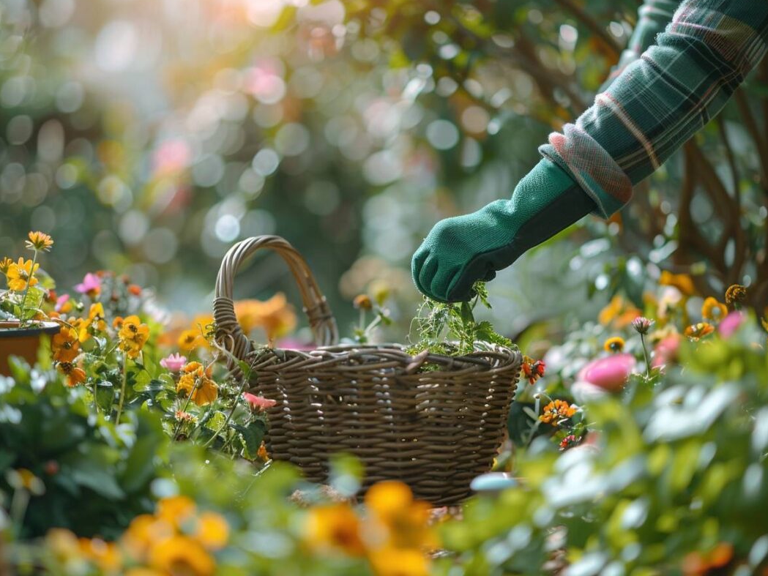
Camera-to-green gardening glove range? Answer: 137 cm
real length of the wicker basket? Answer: 35 cm
